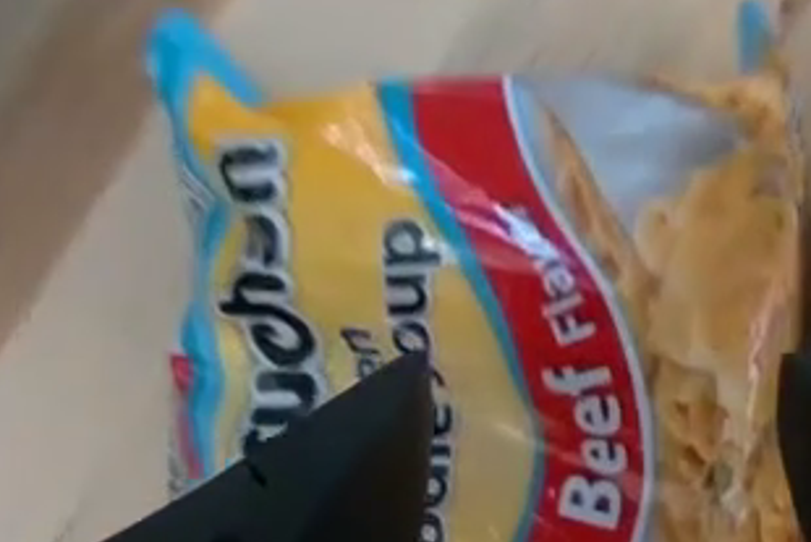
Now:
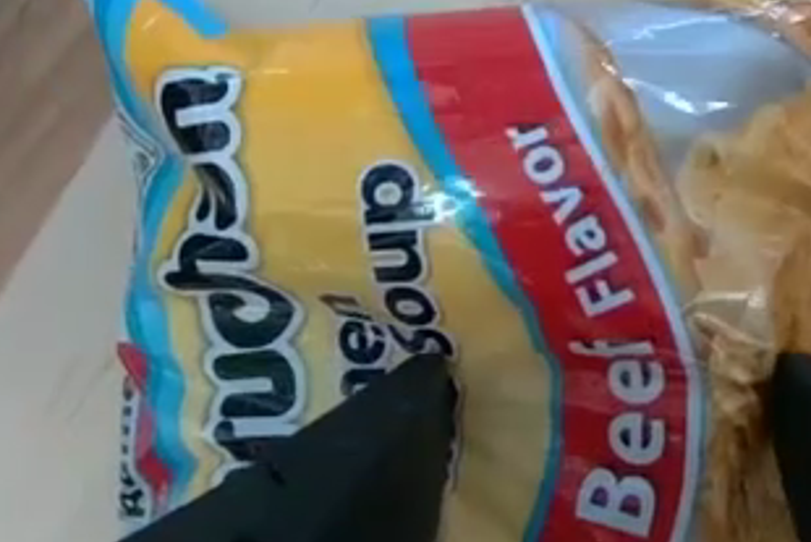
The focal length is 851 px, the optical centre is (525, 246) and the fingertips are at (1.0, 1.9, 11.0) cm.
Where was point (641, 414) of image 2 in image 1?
[605, 428]
